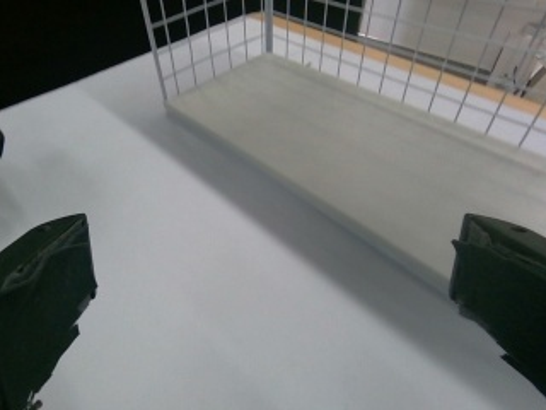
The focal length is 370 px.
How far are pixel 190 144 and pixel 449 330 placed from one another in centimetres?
25.5

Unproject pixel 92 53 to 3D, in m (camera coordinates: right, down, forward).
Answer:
(-0.566, -0.476, 1.112)

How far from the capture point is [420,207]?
0.268 metres

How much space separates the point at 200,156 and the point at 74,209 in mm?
117

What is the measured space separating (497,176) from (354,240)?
0.120 meters

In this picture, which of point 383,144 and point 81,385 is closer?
point 81,385

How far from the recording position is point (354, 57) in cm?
45.9

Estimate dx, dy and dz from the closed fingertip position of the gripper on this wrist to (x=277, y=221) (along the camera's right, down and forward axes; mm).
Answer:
(4, 6, 169)

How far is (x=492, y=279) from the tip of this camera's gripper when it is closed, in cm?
5.7

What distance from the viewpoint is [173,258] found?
0.259 meters

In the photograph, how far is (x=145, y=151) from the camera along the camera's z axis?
1.124ft

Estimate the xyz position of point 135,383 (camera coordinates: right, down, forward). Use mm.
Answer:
(-77, 100, 201)

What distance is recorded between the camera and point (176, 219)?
0.284m

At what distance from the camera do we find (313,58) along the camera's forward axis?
45.7 cm

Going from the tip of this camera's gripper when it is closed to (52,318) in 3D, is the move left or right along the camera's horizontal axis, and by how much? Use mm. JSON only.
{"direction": "left", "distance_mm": 41}

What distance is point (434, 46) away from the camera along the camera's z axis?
1.668m

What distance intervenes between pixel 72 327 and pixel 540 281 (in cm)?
9.2

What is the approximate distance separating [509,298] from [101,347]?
0.214 metres

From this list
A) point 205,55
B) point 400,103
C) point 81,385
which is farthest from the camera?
point 205,55

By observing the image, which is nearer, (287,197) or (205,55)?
(287,197)

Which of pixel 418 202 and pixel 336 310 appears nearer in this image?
pixel 336 310

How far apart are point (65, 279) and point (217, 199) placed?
22.6 centimetres

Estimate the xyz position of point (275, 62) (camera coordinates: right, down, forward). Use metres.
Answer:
(0.002, -0.163, 0.426)

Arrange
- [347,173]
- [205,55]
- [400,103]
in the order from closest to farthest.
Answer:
[347,173] < [400,103] < [205,55]

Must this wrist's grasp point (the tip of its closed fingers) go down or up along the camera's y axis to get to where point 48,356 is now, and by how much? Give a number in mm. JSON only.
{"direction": "down", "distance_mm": 23}

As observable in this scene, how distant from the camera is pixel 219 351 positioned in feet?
0.703

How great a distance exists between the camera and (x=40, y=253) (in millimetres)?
67
